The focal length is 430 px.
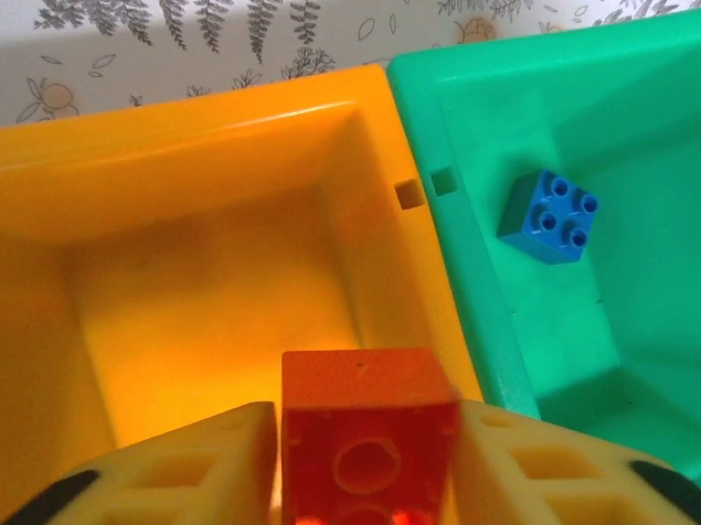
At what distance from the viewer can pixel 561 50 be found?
0.121 metres

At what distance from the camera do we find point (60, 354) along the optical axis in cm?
13.3

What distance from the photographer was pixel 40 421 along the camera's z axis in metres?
0.113

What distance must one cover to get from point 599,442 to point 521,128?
14.1cm

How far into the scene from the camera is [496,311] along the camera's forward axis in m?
0.110

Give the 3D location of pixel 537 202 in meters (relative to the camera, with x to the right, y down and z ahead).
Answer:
(0.080, -0.026, 0.182)

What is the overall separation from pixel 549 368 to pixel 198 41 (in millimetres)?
211

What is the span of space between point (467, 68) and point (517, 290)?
115mm

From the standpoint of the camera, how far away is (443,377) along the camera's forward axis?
84 millimetres

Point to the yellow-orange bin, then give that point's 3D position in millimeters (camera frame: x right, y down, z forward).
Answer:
(197, 206), at (-55, -20, 154)

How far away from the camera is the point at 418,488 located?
0.083 meters

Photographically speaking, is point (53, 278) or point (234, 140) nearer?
point (234, 140)

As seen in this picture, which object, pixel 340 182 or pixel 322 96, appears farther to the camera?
pixel 340 182

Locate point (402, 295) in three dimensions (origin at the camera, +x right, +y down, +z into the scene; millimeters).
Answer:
(14, 9, 117)

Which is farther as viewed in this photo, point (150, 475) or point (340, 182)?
point (340, 182)

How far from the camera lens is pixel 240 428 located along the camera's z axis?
0.077 metres

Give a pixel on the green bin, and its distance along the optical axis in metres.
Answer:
(660, 328), 0.181 metres

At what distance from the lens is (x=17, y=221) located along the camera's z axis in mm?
111

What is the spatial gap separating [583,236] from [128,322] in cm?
18.7
